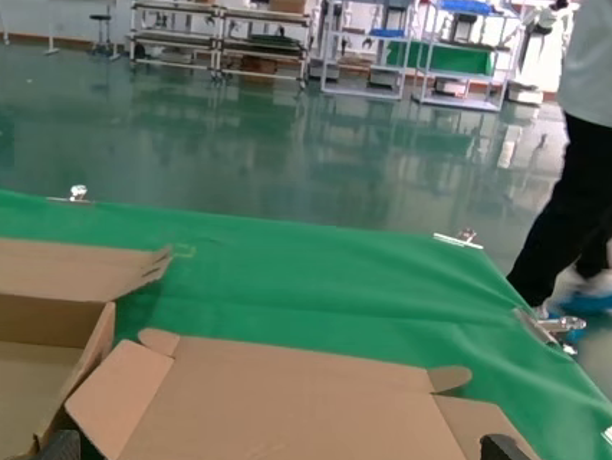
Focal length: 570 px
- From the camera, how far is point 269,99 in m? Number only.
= 5.87
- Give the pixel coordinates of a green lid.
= not in the image
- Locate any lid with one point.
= 288,410
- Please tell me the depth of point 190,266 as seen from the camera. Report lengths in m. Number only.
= 0.70
